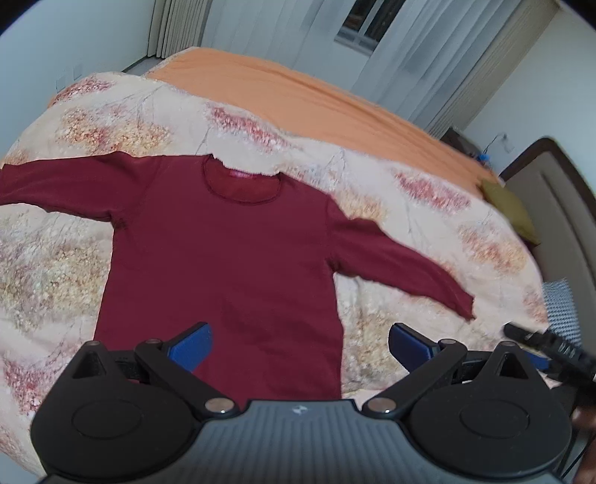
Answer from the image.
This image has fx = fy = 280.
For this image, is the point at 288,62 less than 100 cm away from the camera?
No.

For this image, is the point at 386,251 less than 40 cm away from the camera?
No.

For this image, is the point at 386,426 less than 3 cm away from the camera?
No.

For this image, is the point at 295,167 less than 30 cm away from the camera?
No.

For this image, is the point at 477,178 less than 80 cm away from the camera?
No.

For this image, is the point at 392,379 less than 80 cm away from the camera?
Yes.

